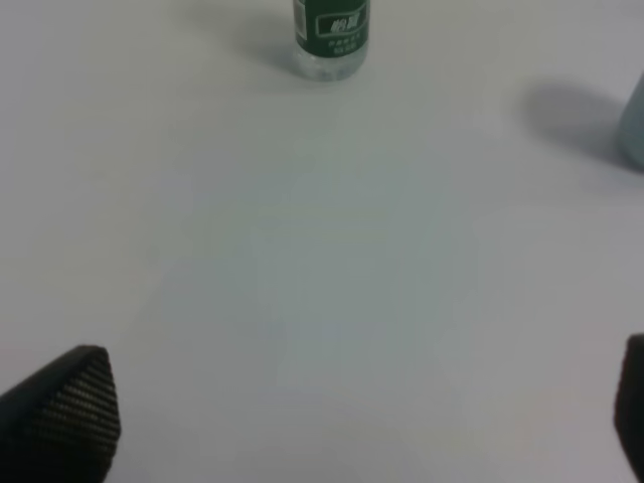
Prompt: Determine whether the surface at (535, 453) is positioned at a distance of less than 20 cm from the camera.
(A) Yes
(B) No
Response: B

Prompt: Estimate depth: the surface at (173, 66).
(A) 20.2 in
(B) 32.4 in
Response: A

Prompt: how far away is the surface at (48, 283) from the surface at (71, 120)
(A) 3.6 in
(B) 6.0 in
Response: B

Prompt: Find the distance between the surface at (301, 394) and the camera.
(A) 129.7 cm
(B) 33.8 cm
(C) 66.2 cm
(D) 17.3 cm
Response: B

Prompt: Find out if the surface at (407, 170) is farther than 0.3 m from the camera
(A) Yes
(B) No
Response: A

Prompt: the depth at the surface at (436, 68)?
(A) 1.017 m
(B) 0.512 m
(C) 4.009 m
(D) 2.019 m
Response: B

